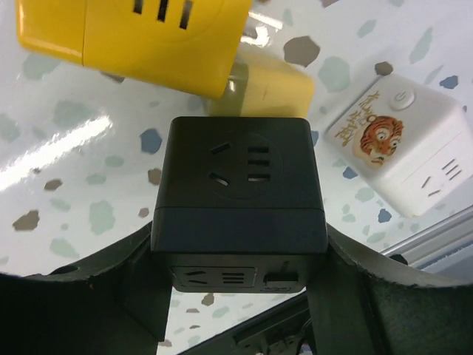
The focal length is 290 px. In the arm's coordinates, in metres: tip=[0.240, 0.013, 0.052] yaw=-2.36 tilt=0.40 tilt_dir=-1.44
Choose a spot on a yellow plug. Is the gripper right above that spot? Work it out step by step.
Yellow plug: pixel (178, 44)
Where the gripper would land: (239, 216)
Error right in the image ≈ -0.022 m
Error up in the image ≈ 0.084 m
Image right, in the arm's axes = (cos(yaw), sin(yaw)) = (cos(-2.36), sin(-2.36)) = (-0.710, -0.704)
Image up, in the arm's axes = (-sin(yaw), cos(yaw)) = (0.704, -0.710)
Move = error right * image right + error up * image up = -0.022 * (-0.710, -0.704) + 0.084 * (0.704, -0.710) = (0.075, -0.044) m
Goal = tip + move = (0.240, 0.013) + (0.075, -0.044) = (0.315, -0.031) m
Length of the move = sqrt(0.075^2 + (-0.044)^2) = 0.087 m
Lined up (within 0.02 m)? 0.087 >= 0.02, so no
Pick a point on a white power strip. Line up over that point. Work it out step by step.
White power strip: pixel (404, 137)
Where the gripper would land: (239, 216)
Error right in the image ≈ 0.085 m
Error up in the image ≈ 0.036 m
Image right, in the arm's axes = (cos(yaw), sin(yaw)) = (cos(-2.36), sin(-2.36)) = (-0.710, -0.704)
Image up, in the arm's axes = (-sin(yaw), cos(yaw)) = (0.704, -0.710)
Move = error right * image right + error up * image up = 0.085 * (-0.710, -0.704) + 0.036 * (0.704, -0.710) = (-0.035, -0.085) m
Goal = tip + move = (0.240, 0.013) + (-0.035, -0.085) = (0.205, -0.072) m
Length of the move = sqrt((-0.035)^2 + (-0.085)^2) = 0.092 m
Lined up to begin with (within 0.02 m)? 0.092 >= 0.02, so no
